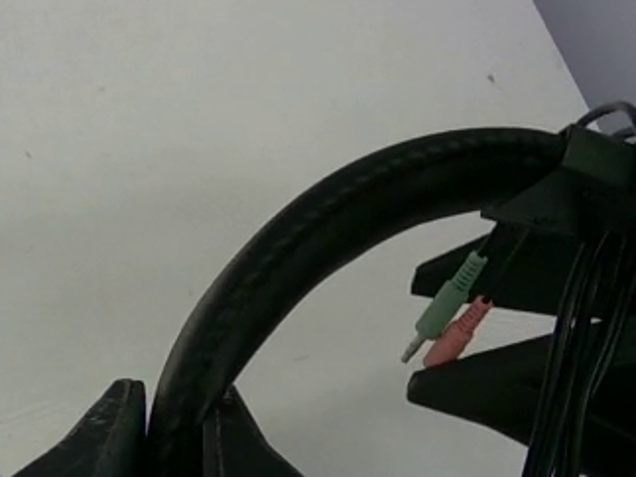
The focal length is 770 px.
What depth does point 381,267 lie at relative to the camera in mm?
556

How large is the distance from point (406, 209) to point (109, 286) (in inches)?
12.89

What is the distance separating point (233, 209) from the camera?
1.678 feet

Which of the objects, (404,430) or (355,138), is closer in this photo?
(404,430)

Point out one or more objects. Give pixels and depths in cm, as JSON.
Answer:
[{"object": "curved headband", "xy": [335, 215], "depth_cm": 13.9}]

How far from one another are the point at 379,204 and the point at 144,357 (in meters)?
0.322

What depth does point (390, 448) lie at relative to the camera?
50.0 cm

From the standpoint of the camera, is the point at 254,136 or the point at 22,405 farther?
the point at 254,136

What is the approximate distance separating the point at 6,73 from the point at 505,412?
0.366 metres

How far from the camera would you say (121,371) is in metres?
0.425

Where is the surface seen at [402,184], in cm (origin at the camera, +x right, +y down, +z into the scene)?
(1.5, -1.0, 14.7)

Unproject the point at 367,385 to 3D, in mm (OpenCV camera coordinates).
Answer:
(32, 97, 510)

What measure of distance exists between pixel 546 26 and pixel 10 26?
537mm

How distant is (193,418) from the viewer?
0.405ft

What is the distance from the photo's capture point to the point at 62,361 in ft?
1.346

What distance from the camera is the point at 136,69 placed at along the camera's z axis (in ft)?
1.698

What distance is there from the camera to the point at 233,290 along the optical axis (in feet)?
0.434

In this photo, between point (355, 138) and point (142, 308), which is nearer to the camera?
point (142, 308)
